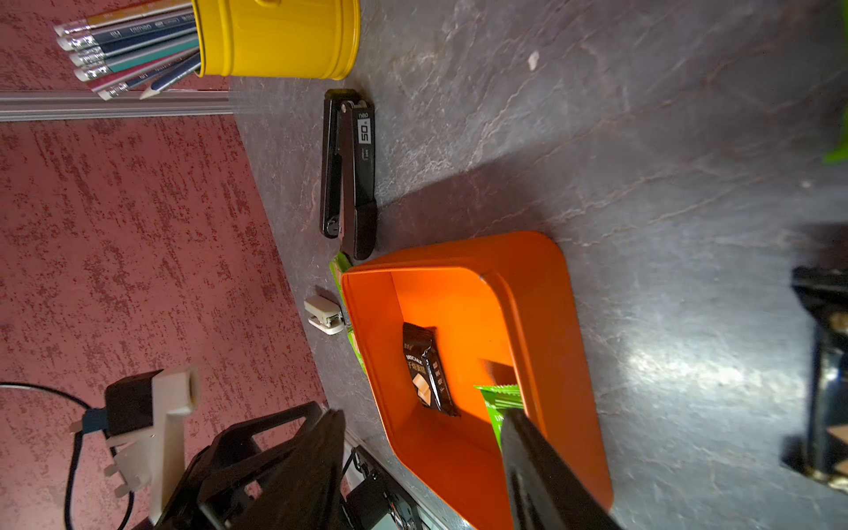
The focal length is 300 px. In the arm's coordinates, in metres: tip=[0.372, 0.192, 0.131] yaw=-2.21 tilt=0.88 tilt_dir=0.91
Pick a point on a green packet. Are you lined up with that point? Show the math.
Green packet: at (501, 396)
Where the gripper would land if lowered straight down: (589, 295)
Offset right in the image ≈ -0.033 m
Offset up in the image ≈ -0.091 m
Image right, in the arm's axes = (cos(yaw), sin(yaw)) = (cos(-2.21), sin(-2.21)) = (-0.597, -0.803)
Image up, in the arm's axes = (-sin(yaw), cos(yaw)) = (0.803, -0.597)
Move = offset right × image right + offset up × image up = -0.033 × (-0.597, -0.803) + (-0.091) × (0.803, -0.597) = (-0.053, 0.081) m
Target = tip + move = (0.372, 0.192) + (-0.053, 0.081) = (0.319, 0.273) m
Distance to move = √((-0.053)² + 0.081²) = 0.097 m
Lined up (within 0.02 m)? 0.097 ≥ 0.02, so no
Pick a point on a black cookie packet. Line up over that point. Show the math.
Black cookie packet: at (419, 339)
Where the gripper would land if lowered straight down: (589, 295)
Offset right in the image ≈ -0.131 m
Offset up in the image ≈ -0.106 m
Image right, in the arm's axes = (cos(yaw), sin(yaw)) = (cos(-2.21), sin(-2.21)) = (-0.597, -0.803)
Image up, in the arm's axes = (-sin(yaw), cos(yaw)) = (0.803, -0.597)
Move = offset right × image right + offset up × image up = -0.131 × (-0.597, -0.803) + (-0.106) × (0.803, -0.597) = (-0.007, 0.168) m
Target = tip + move = (0.372, 0.192) + (-0.007, 0.168) = (0.365, 0.360) m
Distance to move = √((-0.007)² + 0.168²) = 0.168 m
Lined up before moving (within 0.02 m)? 0.168 ≥ 0.02, so no
